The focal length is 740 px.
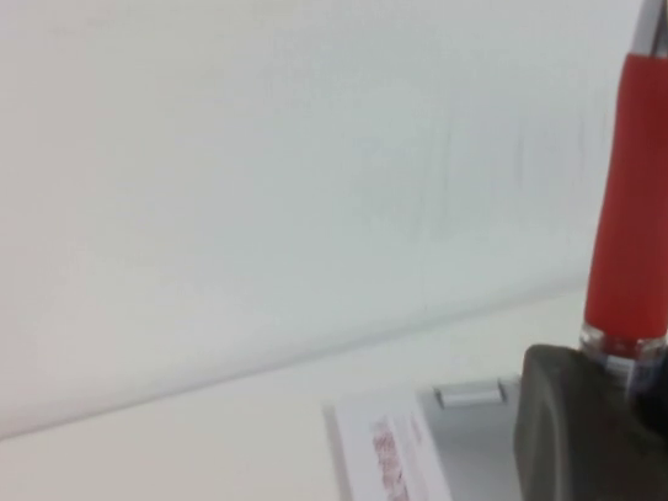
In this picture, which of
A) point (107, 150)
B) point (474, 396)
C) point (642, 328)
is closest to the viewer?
point (642, 328)

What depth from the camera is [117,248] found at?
1.495ft

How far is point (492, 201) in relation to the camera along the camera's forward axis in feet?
1.773

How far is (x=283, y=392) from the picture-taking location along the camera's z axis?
0.509 meters

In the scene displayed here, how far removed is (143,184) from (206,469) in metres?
0.175

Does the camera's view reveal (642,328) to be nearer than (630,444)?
No

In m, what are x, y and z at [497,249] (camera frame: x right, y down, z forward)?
(0.123, -0.001, 0.564)

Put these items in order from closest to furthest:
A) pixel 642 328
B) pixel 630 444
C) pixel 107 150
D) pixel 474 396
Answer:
pixel 630 444
pixel 642 328
pixel 107 150
pixel 474 396

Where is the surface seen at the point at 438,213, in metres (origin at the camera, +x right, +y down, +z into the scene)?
(0.074, -0.026, 0.529)

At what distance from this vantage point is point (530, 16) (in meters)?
0.476

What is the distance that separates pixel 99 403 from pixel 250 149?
8.10 inches

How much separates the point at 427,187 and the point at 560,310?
15.5 centimetres

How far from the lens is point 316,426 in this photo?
477 mm

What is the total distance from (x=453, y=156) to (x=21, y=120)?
0.272 m

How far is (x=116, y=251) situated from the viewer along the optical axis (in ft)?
1.497

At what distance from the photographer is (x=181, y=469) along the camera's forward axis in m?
0.449

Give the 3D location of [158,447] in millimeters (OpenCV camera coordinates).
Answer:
(-110, 123, 467)

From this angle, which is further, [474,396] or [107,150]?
[474,396]

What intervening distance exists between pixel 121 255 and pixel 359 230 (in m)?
0.160

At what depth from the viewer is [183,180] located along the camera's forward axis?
448 mm

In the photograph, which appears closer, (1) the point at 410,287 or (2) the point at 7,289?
(2) the point at 7,289

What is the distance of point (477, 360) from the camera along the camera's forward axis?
531mm

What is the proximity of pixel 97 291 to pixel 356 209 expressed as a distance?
175mm
